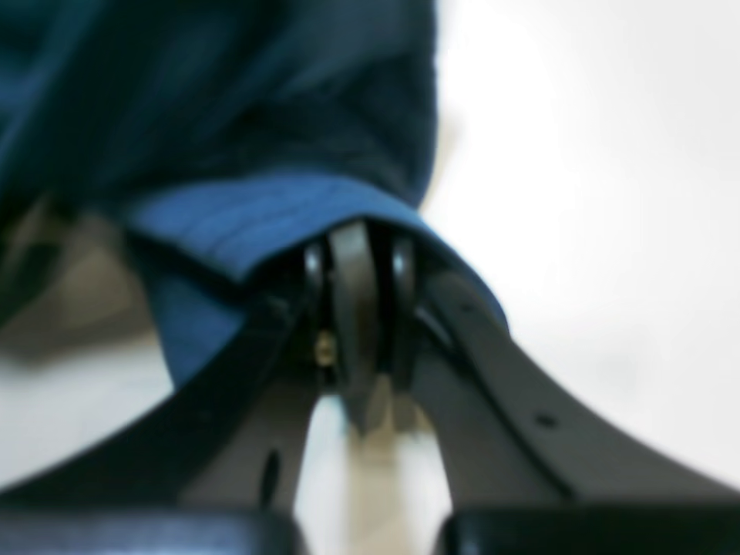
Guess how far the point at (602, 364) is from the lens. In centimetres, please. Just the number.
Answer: 10.3
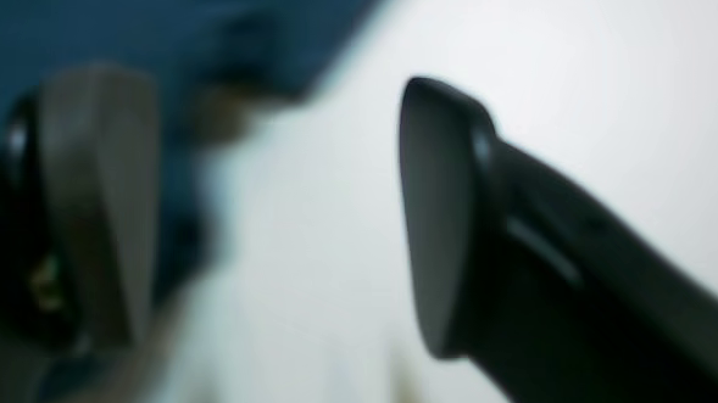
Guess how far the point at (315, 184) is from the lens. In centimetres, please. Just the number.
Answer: 18.5
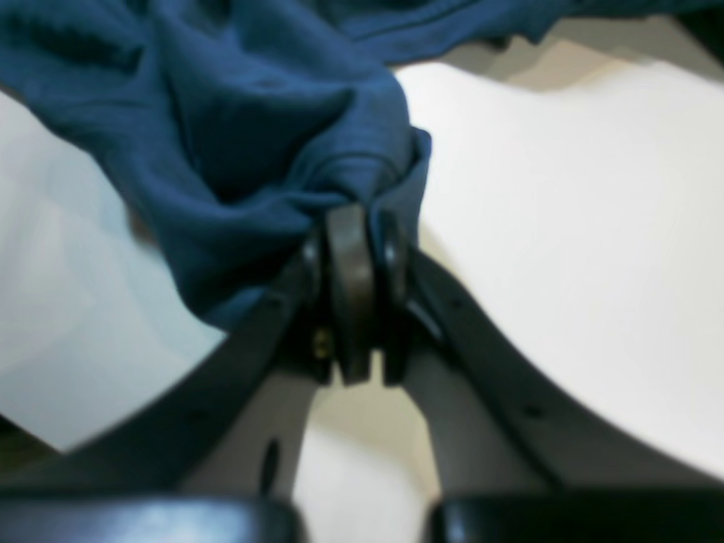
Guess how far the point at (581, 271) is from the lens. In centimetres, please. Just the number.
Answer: 17.1
